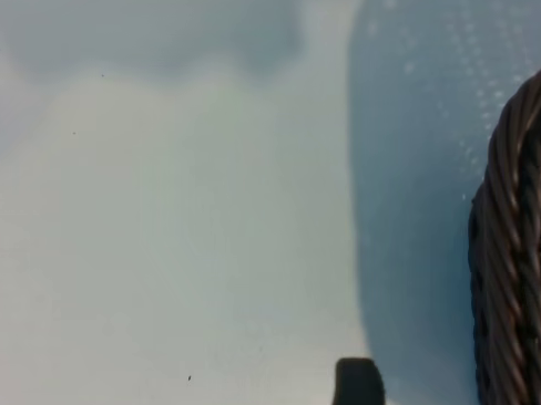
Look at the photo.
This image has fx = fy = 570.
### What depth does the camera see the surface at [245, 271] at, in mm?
Roughly 163 mm.

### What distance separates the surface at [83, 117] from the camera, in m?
Roughly 0.154 m.

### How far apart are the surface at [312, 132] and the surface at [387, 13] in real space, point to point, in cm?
Roughly 3.8 cm.

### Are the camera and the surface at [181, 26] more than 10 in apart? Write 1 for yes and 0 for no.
0

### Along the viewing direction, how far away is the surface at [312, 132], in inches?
Roughly 6.3 in.

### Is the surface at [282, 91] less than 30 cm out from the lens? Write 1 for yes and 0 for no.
1

